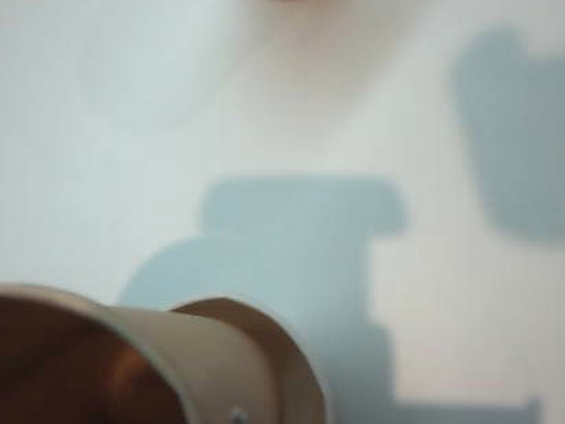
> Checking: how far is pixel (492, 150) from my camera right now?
~26.4 cm.
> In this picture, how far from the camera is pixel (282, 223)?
~27.2 cm.
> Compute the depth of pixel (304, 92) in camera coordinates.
~27.9 cm.
